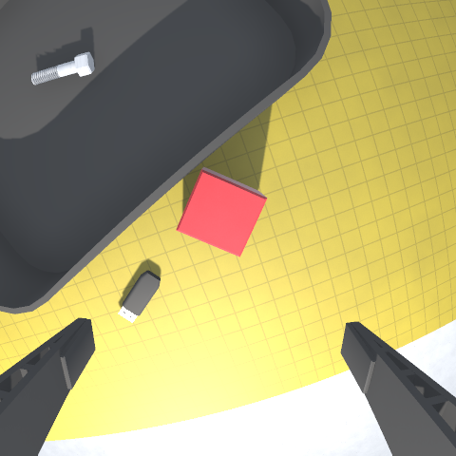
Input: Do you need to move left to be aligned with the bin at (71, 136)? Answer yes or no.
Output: yes
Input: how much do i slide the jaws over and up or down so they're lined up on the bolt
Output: left: 0.112m and up: 0.141m
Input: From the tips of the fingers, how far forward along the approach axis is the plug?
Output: ~0.118m
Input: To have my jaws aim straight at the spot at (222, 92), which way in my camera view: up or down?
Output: up
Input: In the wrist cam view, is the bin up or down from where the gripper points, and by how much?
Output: up: 0.091m
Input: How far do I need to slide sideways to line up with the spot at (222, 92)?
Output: right: 0.002m
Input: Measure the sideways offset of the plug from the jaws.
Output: left: 0.062m
